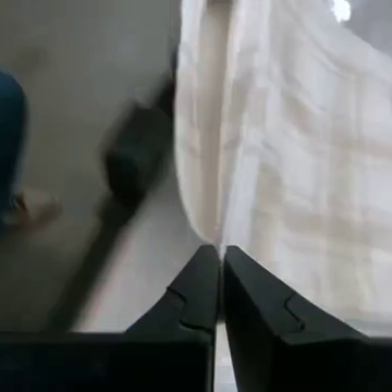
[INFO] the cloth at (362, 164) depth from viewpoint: 0.272 meters
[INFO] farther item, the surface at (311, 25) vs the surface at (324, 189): The surface at (311, 25)
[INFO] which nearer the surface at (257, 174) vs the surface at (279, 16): The surface at (257, 174)
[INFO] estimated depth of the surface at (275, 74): 0.291 meters
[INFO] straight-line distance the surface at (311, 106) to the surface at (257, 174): 0.092 meters
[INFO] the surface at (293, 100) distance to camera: 0.285 meters
